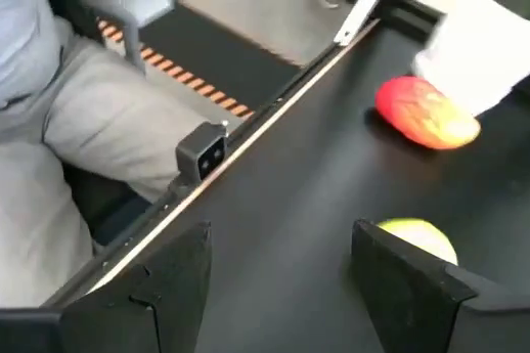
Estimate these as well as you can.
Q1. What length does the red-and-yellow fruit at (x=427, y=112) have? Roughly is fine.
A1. 11 cm.

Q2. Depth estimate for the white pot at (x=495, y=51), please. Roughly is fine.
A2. 36 cm.

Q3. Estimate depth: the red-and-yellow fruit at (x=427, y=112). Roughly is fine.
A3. 37 cm.

